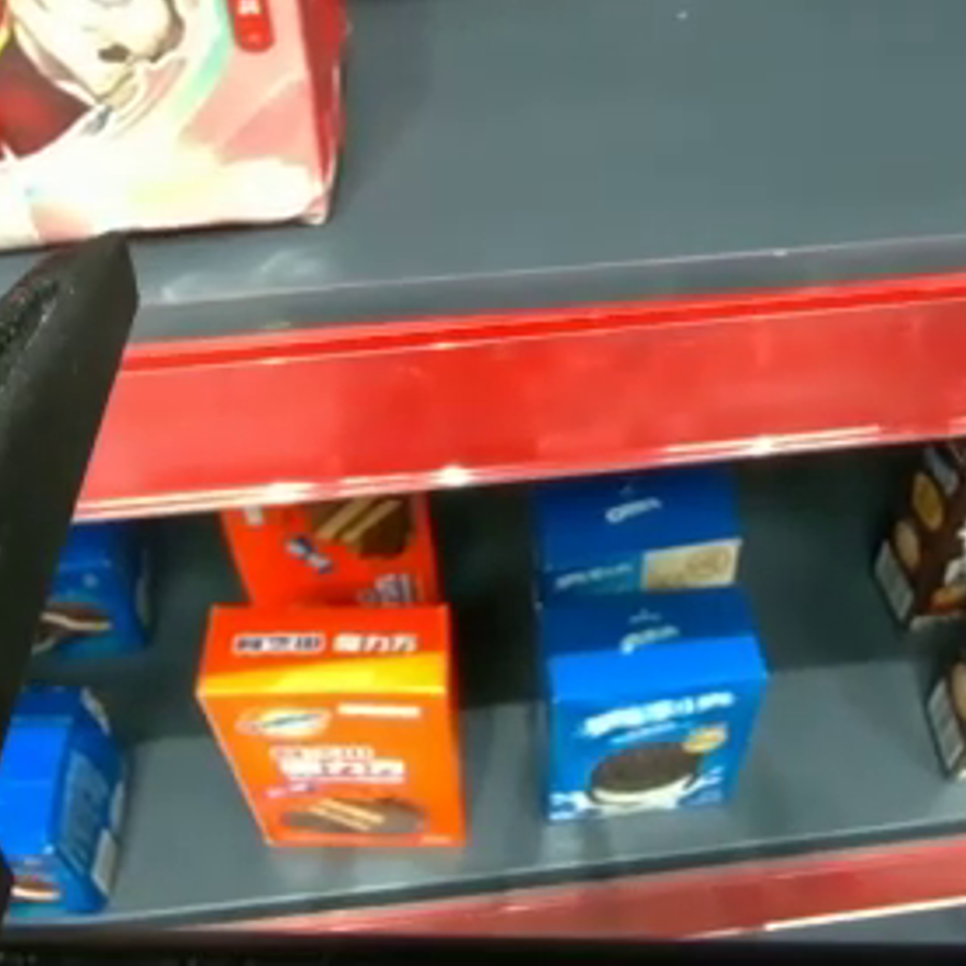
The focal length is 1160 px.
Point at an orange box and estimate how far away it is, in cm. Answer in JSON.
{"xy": [330, 722], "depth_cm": 47.9}
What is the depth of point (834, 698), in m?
0.621
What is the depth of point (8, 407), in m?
0.098
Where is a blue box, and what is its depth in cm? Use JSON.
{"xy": [652, 705], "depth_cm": 50.5}
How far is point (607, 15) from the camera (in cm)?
33.7
